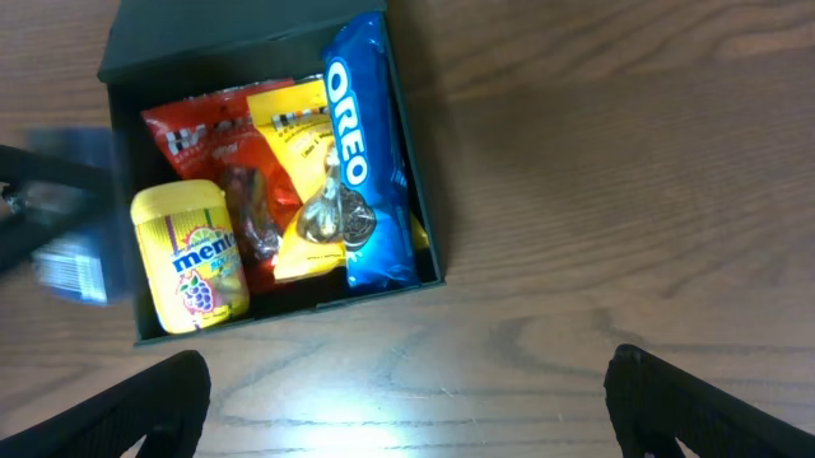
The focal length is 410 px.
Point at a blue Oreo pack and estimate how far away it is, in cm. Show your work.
Location: (372, 172)
Endpoints: (340, 154), (400, 147)
Span in the image = √((400 - 340)² + (154 - 147)²) = 60 px
Physical span ≈ 3.7 cm
Depth = focal length · physical span / span in the image = 410 · 3.7 / 60 = 25.3 cm
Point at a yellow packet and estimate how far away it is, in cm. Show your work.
Location: (289, 113)
Endpoints: (286, 88), (315, 275)
Span in the image = √((315 - 286)² + (275 - 88)²) = 189 px
Physical span ≈ 13.8 cm
Depth = focal length · physical span / span in the image = 410 · 13.8 / 189 = 29.9 cm
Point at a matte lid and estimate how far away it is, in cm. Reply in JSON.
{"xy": [166, 29], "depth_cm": 28.0}
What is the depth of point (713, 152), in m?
0.31
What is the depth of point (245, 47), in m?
0.27
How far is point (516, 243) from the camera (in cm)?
31.9
